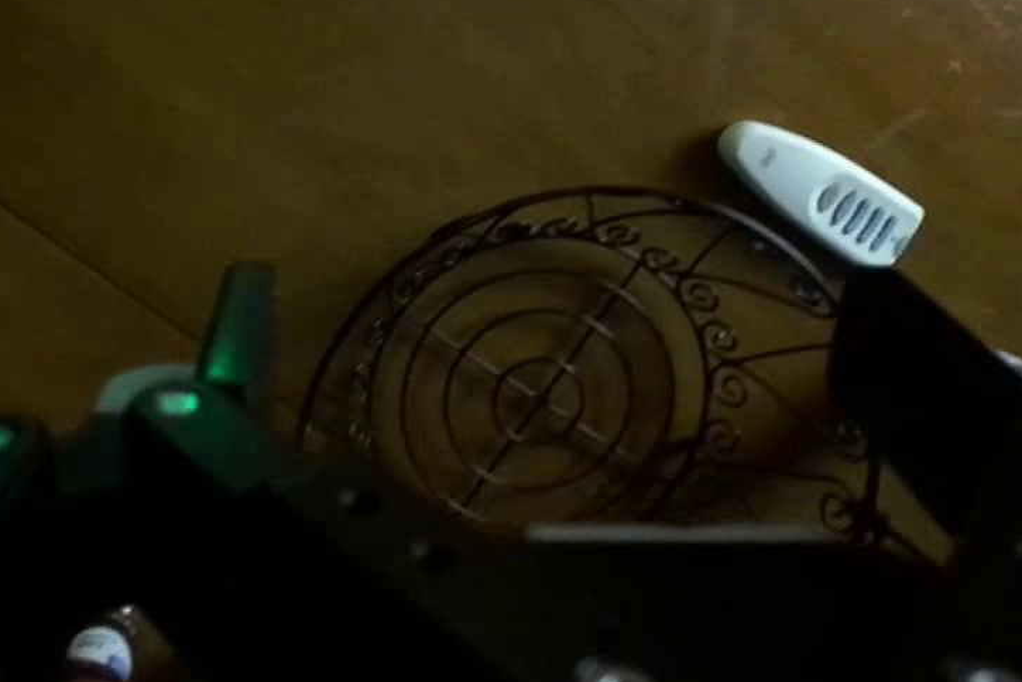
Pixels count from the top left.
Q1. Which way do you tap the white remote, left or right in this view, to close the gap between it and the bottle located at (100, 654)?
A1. left

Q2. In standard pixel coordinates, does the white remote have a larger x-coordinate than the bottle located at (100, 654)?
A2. yes

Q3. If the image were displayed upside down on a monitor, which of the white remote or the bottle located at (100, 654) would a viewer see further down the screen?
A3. the white remote

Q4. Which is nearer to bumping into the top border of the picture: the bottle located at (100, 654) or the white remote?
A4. the white remote

